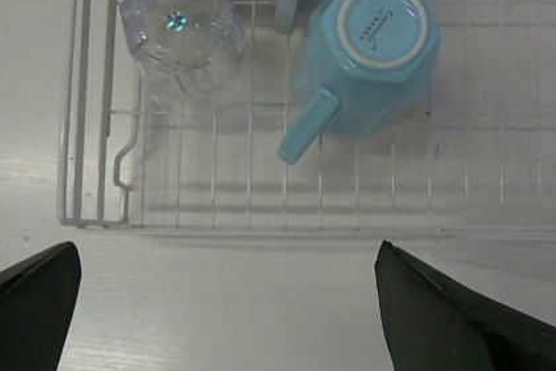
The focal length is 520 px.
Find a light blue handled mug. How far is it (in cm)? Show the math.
Position in the image: (370, 49)
Edges: (299, 58), (424, 92)
Size in the image = √((424 - 299)² + (92 - 58)²) = 130 px
Actual size ≈ 7.4 cm
Depth = focal length · actual size / size in the image = 520 · 7.4 / 130 = 29.6 cm
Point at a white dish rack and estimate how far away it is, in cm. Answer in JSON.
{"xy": [523, 160], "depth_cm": 41.9}
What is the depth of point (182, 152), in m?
0.429
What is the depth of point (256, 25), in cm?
43.2
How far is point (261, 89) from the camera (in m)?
0.430
